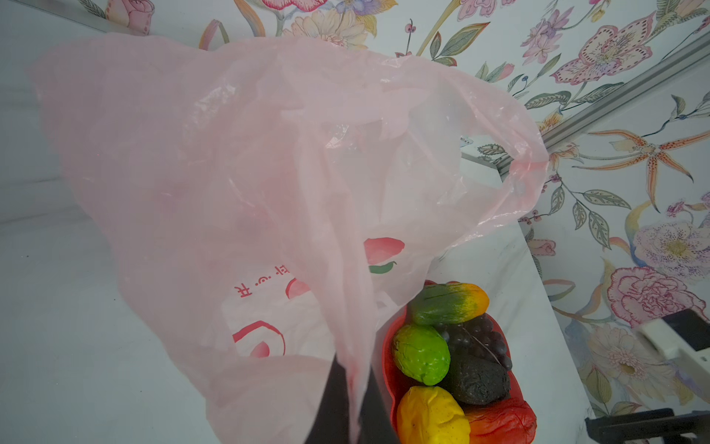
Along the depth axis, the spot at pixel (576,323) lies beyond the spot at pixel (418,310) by 0.317 m.
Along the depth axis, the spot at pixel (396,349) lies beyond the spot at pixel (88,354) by 0.097 m.
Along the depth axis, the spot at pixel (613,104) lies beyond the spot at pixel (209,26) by 0.227 m.
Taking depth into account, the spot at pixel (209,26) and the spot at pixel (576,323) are 0.971 m apart.
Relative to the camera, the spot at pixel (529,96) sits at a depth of 0.587 m.
